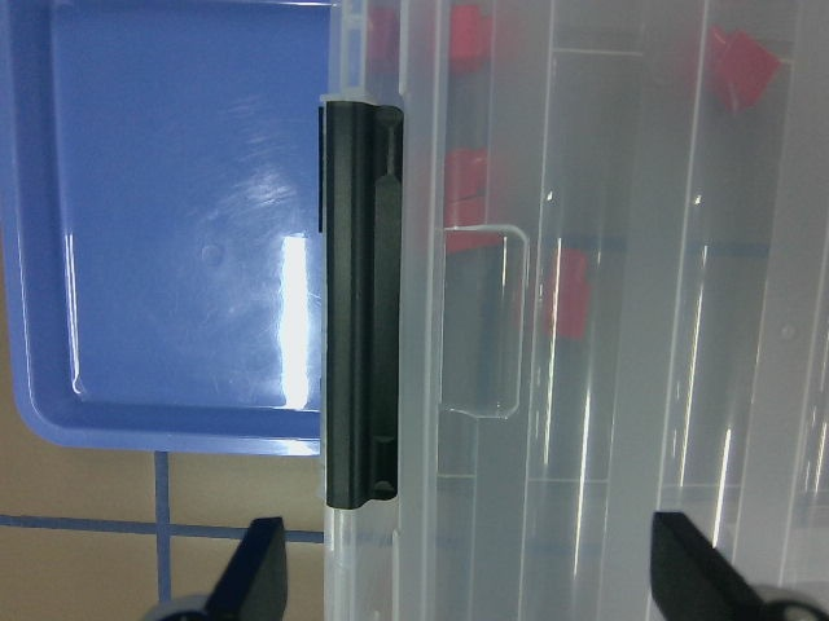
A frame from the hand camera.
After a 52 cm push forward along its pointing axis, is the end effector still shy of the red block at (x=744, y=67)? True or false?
false
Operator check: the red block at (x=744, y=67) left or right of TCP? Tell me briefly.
Right for the red block at (x=744, y=67).
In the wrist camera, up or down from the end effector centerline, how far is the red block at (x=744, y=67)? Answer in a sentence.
Moving 18.8 cm up aligns it.
